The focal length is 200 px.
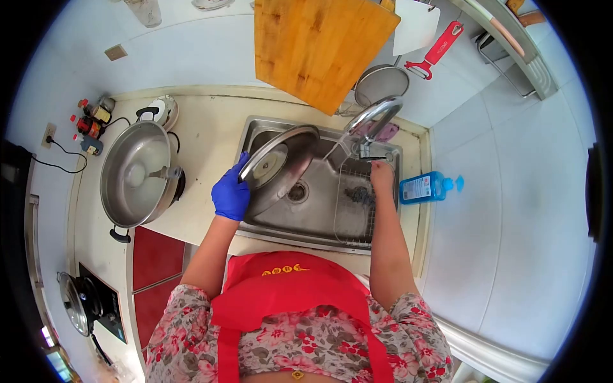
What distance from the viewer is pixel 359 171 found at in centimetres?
75.5

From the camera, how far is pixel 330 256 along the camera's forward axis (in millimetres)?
615

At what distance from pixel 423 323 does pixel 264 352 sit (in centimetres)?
21.2

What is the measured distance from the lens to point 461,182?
0.423 meters

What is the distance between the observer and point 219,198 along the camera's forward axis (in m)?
0.368

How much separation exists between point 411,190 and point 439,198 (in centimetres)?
11.5

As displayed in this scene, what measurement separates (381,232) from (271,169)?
34.8 centimetres

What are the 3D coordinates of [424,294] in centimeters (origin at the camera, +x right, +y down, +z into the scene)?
(44.0, 36.0, 52.9)

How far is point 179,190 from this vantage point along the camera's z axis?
559 mm

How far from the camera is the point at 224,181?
0.368 meters

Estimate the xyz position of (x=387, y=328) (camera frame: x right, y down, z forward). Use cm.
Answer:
(12.1, 19.0, 20.9)

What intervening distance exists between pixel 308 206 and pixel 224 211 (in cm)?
52.9

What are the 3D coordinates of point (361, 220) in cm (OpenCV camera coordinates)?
(26.5, 11.7, 82.7)

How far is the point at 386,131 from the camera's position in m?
0.708

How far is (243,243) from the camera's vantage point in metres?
0.593

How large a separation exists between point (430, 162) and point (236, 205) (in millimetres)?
715

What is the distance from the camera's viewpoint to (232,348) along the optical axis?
0.496 ft

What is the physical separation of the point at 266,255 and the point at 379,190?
336mm
